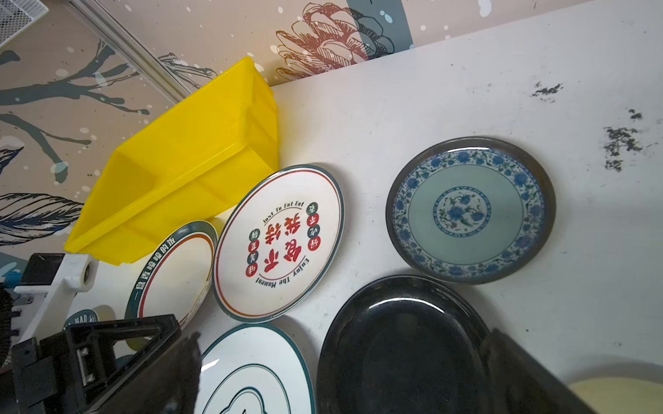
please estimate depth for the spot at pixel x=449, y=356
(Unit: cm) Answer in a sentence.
The z-distance from the camera to the spot at pixel x=449, y=356 is 23.1 centimeters.
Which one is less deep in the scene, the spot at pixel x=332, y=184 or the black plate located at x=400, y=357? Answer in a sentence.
Of the black plate located at x=400, y=357 and the spot at pixel x=332, y=184, the one nearer the lens is the black plate located at x=400, y=357.
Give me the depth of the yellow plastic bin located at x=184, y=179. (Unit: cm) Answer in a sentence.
The distance between the lens and the yellow plastic bin located at x=184, y=179 is 42.1 centimeters.
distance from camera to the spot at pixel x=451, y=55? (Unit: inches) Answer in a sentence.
In camera coordinates, the spot at pixel x=451, y=55 has a depth of 15.9 inches.
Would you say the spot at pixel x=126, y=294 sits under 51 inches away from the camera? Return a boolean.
true
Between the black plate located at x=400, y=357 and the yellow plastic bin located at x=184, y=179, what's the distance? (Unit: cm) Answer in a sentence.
Going straight from the black plate located at x=400, y=357 to the yellow plastic bin located at x=184, y=179 covers 35.3 centimeters.
